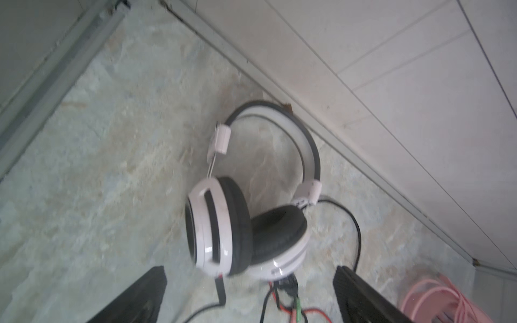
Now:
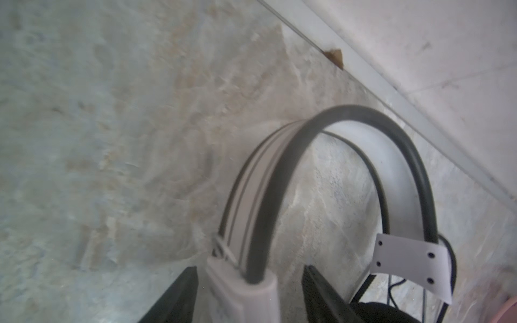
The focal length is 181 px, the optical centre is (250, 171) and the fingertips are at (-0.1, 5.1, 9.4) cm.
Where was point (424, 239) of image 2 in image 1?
[313, 178]
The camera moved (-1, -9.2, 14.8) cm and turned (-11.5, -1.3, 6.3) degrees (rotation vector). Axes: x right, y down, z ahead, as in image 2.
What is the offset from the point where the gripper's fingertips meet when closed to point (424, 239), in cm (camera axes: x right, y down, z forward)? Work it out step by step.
Same point in image 1: (313, 178)
Lens distortion: small
With the camera's turn undone = (313, 178) rotated by (11.5, 1.3, -6.3) degrees = (317, 134)
Disparity in x = 317 - 424 = -107 px
Pixels from centre = 317 - 250 = 67 px
Depth = (focal length × move right - pixels from centre × move ahead) / disparity = (181 × (-1) - 67 × 14.8) / (-107) = (-181 - 991.6) / (-107) = -1172.6 / (-107) = 11.0 cm
Right of the camera ≈ 10.7 cm
Down from the camera ≈ 3.8 cm
From the fingertips = (right, down, depth) - fingertips = (10.7, 3.8, 11.0) - (-0.1, 5.1, 9.4) = (10.8, -1.3, 1.6) cm
Would the fingertips close on that exact spot? no
